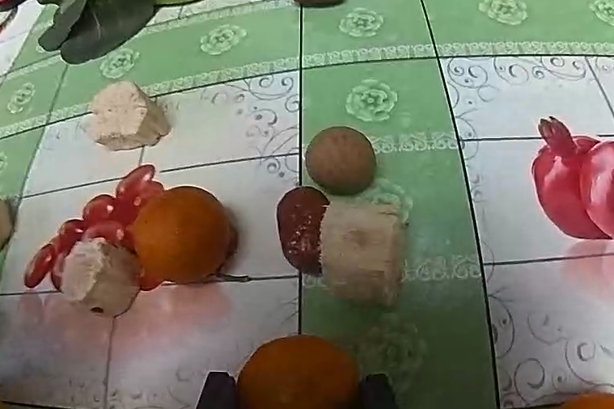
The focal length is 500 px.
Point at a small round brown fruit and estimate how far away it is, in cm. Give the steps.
Position in the image: (341, 157)
Edge pixels: (309, 143), (373, 176)
Size in pixels = sqrt((373 - 309)^2 + (176 - 143)^2) = 72 px
Actual size ≈ 2.3 cm
Distance from the camera = focal length * actual size / size in pixels = 500 * 2.3 / 72 = 16.0 cm
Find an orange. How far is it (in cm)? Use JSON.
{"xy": [296, 390], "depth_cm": 11.1}
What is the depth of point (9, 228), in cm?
19.9
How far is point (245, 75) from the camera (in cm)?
20.7
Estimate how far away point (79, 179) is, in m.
0.20
